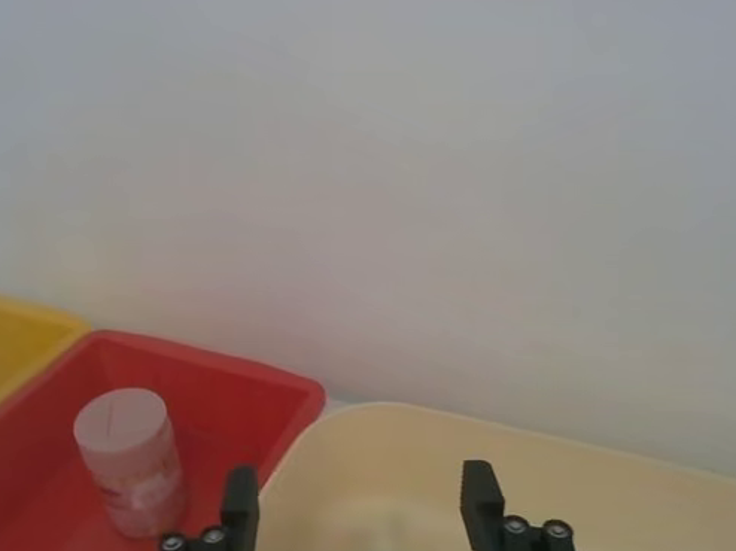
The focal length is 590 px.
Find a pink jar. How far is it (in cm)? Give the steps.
Pixel: (121, 428)
Edge pixels: (94, 476), (175, 449)
Apparent size = √((175 - 94)² + (476 - 449)²) = 85 px
Real size ≈ 4.3 cm
Depth = focal length · real size / apparent size = 590 · 4.3 / 85 = 29.8 cm
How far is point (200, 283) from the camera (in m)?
0.440
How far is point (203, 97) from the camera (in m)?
0.351
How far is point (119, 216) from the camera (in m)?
0.433
